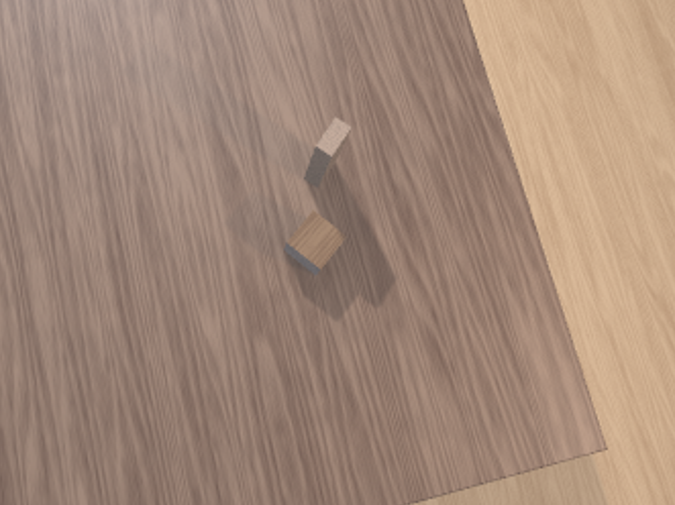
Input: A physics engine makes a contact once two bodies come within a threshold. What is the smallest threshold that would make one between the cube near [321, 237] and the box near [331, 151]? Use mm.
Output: Around 42 mm.
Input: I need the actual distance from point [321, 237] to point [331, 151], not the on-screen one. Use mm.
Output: Around 116 mm.
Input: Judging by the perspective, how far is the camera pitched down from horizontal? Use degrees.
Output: Around 77 degrees.
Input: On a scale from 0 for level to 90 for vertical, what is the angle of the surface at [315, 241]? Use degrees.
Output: Around 0 degrees.
